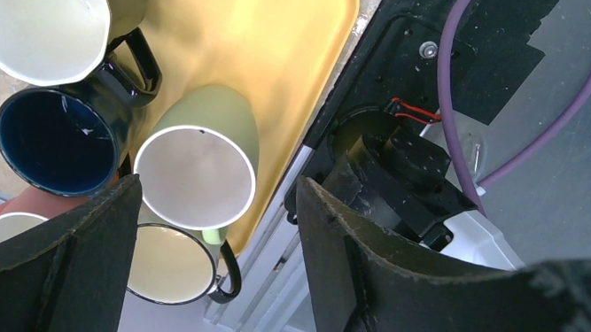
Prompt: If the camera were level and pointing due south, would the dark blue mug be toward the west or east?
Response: East.

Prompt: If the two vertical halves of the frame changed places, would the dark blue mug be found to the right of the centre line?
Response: Yes.

